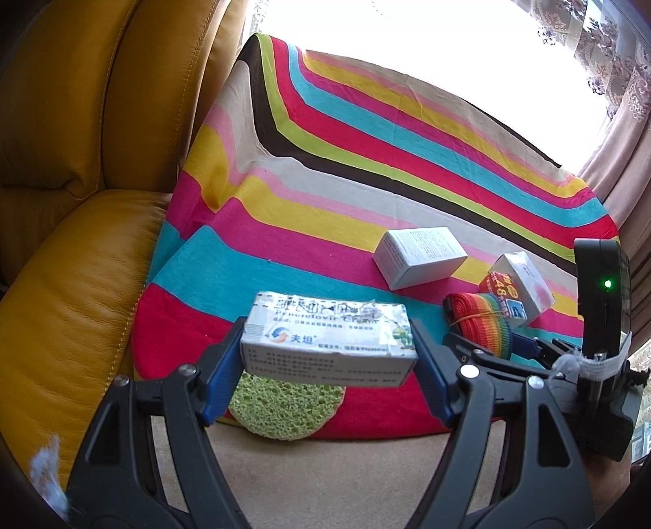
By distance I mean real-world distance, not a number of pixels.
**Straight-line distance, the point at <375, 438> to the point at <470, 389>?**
around 0.107 m

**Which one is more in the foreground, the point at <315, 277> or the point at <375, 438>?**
the point at <375, 438>

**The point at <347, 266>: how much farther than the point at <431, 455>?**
around 0.102 m

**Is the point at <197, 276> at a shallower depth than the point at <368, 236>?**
yes

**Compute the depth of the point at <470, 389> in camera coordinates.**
around 0.060 m

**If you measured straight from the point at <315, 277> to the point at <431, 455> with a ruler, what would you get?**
around 0.172 m

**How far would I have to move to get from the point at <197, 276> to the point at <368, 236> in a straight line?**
around 0.169 m

